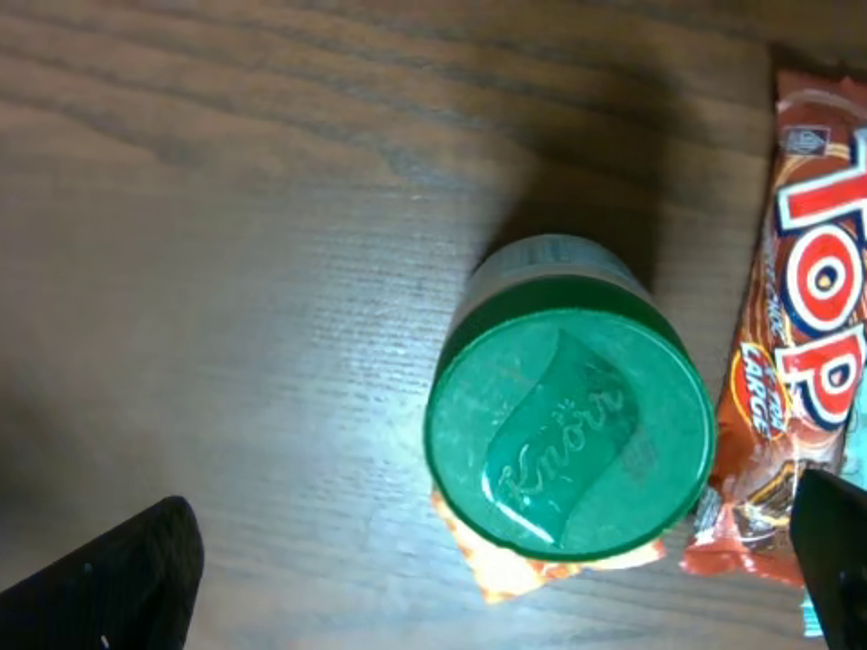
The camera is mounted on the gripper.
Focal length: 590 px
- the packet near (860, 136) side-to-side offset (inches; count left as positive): -4
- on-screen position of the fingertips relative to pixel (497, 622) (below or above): above
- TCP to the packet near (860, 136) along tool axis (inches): 4
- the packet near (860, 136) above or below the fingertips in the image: above
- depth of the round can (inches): 5
